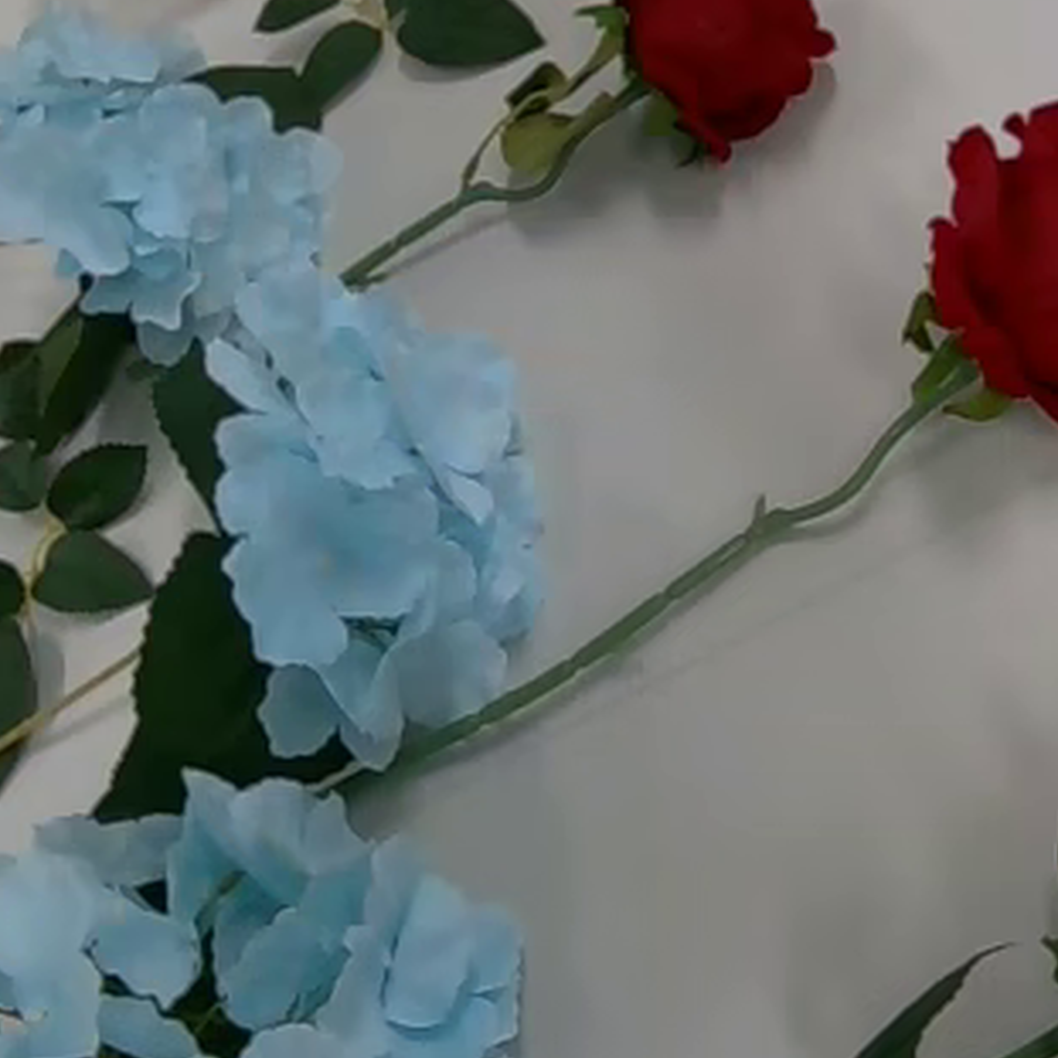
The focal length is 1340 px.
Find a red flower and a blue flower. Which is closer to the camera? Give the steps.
Red flower: at (729, 39), depth ≈ 46.0 cm
Blue flower: at (382, 515), depth ≈ 37.7 cm
Compare the depths: 37.7 < 46.0
Closer to the camera: blue flower
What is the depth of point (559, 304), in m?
0.49
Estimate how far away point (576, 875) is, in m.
0.37
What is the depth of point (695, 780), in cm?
37.1
